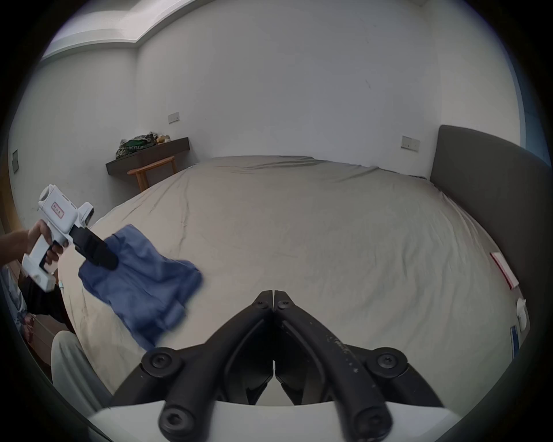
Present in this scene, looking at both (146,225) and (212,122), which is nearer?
(146,225)

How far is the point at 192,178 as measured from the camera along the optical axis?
0.873 meters

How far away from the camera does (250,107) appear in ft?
3.583

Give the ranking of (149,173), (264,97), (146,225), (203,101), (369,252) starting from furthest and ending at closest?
1. (149,173)
2. (203,101)
3. (264,97)
4. (146,225)
5. (369,252)

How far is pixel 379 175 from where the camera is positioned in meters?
0.910

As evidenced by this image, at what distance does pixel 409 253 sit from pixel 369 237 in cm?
12.5

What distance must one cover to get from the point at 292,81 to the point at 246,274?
4.266 feet

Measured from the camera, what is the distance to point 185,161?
151.3 cm

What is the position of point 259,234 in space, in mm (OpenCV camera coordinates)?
(-45, 34, 428)

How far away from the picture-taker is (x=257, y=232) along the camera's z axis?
43.3cm

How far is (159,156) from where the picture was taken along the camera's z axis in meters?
1.092

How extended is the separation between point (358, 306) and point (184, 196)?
2.449ft

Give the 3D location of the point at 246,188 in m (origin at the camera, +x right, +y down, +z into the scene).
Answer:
(-0.133, -0.148, 0.705)

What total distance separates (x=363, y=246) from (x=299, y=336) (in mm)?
375

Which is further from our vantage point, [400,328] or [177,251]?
[177,251]

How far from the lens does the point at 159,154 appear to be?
1076 millimetres

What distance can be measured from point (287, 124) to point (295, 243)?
3.517ft

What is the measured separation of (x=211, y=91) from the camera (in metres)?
1.059

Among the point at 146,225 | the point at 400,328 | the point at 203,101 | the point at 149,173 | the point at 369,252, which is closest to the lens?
the point at 400,328

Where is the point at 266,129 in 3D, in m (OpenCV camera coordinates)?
(-0.080, -0.732, 1.170)

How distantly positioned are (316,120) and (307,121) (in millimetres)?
65

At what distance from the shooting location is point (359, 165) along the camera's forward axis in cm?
108.5

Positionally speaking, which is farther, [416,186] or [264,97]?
[264,97]
